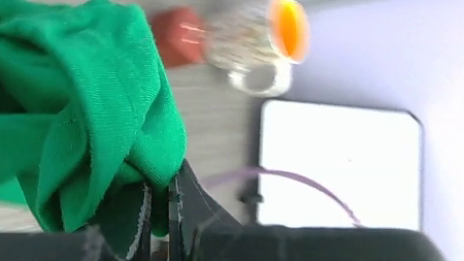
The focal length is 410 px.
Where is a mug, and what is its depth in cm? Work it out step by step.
Location: (260, 36)
Edges: (246, 4), (273, 96)
Size in the image = sqrt((273 - 246)^2 + (96 - 4)^2) = 96 px
Physical size: about 13.4 cm
Depth = focal length * physical size / size in the image = 410 * 13.4 / 96 = 57.2 cm
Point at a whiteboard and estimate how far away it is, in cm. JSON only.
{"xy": [363, 153], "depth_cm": 68.9}
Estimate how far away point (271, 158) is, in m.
0.659
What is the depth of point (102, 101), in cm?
10.6
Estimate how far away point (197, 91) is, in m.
0.589
